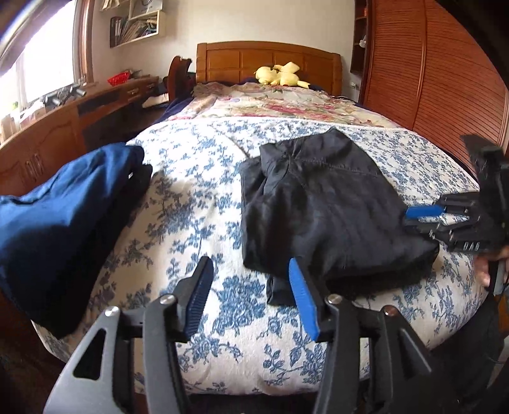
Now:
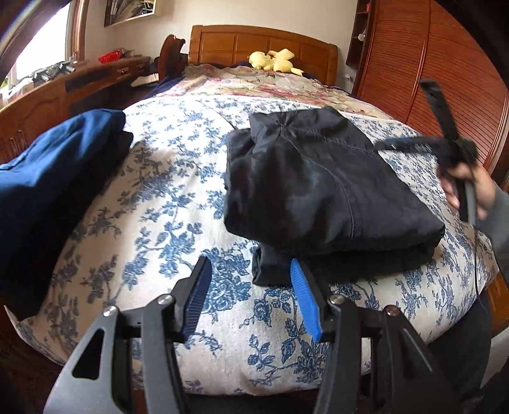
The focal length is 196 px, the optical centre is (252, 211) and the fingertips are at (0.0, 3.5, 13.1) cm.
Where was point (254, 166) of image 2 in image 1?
[265, 213]
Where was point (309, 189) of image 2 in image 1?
[311, 229]
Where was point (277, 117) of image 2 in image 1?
[285, 148]
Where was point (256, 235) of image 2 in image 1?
[268, 270]
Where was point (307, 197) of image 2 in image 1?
[308, 237]
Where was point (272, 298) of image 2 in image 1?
[283, 316]
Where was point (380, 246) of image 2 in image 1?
[373, 270]
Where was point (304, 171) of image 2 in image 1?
[308, 209]
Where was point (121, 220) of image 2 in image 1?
[151, 251]
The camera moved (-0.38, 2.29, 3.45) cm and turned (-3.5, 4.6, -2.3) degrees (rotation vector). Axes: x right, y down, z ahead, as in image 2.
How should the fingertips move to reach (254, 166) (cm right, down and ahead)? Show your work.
In image 1: (265, 213)
Lens distortion: small
With the camera's turn undone = (265, 213) rotated by (3.5, -4.6, 2.3) degrees = (249, 201)
Parallax in y = 201 - 166 = 35 px
Pixels from centre = 201 - 211 = -10 px
Depth = (focal length · move down - pixels from centre · move ahead) / parallax = (196 · 2.29 - (-10) · 3.45) / 35 = (448.84 - (-34.5)) / 35 = 483.34 / 35 = 13.8 cm
Right of the camera = (x - centre x) · depth / focal length = (254 - 252) · 13.8 / 196 = 0.1 cm
Down from the camera = (y - centre y) · depth / focal length = (166 - 211) · 13.8 / 196 = -3.2 cm
From the fingertips = (right, down, depth) - fingertips = (0.1, -3.2, 13.8) - (0.0, 3.5, 13.1) = (0.1, -6.7, 0.7) cm
Between the fingers? no
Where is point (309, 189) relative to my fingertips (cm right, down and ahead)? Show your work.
In image 1: (311, 229)
Lens distortion: small
With the camera's turn undone = (311, 229) rotated by (3.5, -4.6, 2.3) degrees = (294, 219)
Parallax in y = 219 - 189 = 30 px
Pixels from centre = 219 - 211 = 8 px
Depth = (focal length · move down - pixels from centre · move ahead) / parallax = (196 · 2.29 - 8 · 3.45) / 30 = (448.84 - 27.6) / 30 = 421.24 / 30 = 14.0 cm
Right of the camera = (x - centre x) · depth / focal length = (309 - 252) · 14.0 / 196 = 4.1 cm
Down from the camera = (y - centre y) · depth / focal length = (189 - 211) · 14.0 / 196 = -1.6 cm
From the fingertips = (right, down, depth) - fingertips = (4.1, -1.6, 14.0) - (0.0, 3.5, 13.1) = (4.1, -5.1, 0.9) cm
Between the fingers? no
